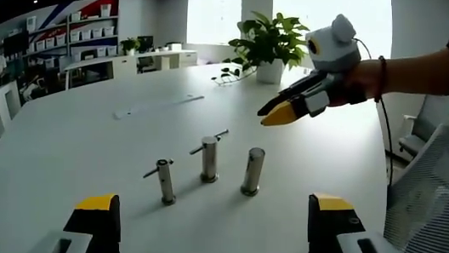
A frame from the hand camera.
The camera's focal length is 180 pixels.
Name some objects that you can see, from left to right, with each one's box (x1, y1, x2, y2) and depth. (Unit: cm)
1. white storage bin: [100, 4, 111, 17]; 372.1 cm
2. white storage bin: [106, 45, 117, 56]; 424.1 cm
3. green potted plant: [120, 37, 140, 55]; 289.4 cm
4. metal T-handle tool: [143, 159, 176, 205]; 18.0 cm
5. metal cylinder: [201, 136, 219, 182]; 24.1 cm
6. green potted plant: [224, 11, 309, 83]; 73.7 cm
7. metal cylinder: [241, 147, 265, 197]; 21.9 cm

